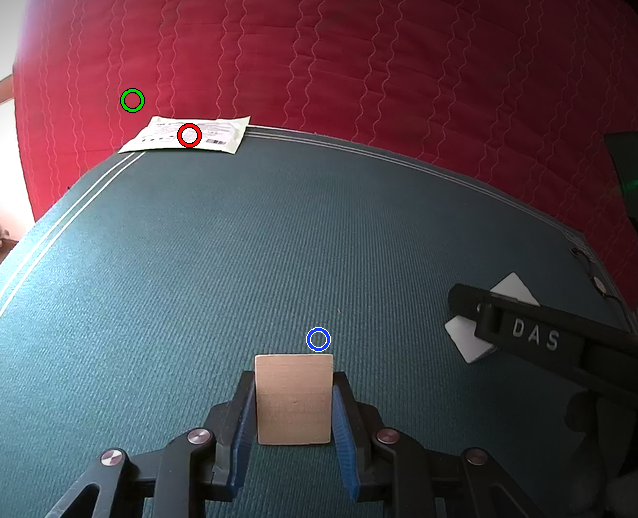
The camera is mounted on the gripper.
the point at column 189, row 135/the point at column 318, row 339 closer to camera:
point at column 318, row 339
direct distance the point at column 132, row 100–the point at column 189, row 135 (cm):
18.1
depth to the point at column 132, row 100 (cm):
35.4
